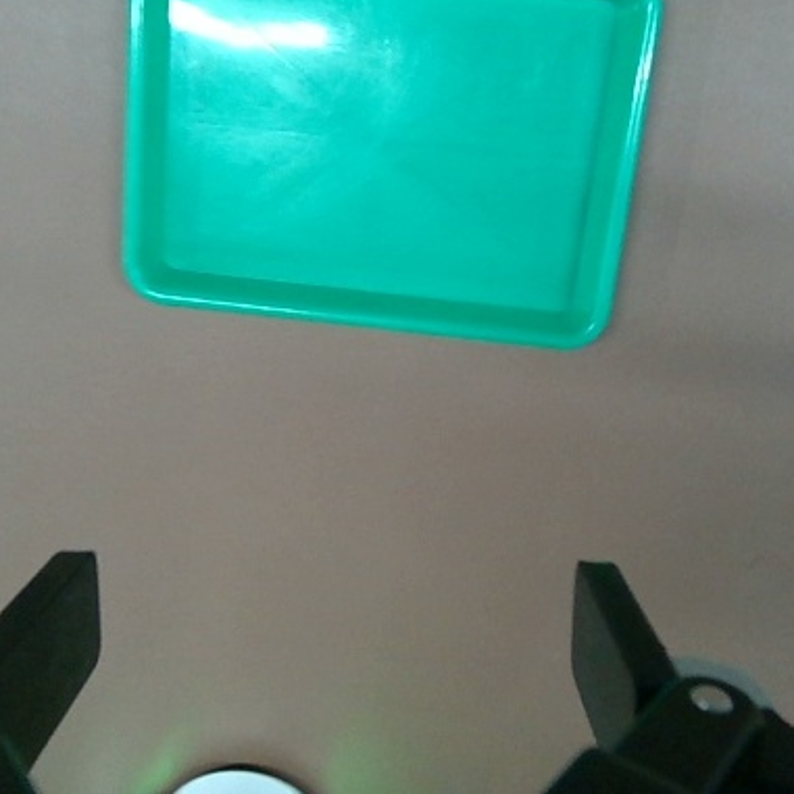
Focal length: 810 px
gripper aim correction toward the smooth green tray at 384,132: 0.3 inches right and 5.7 inches up
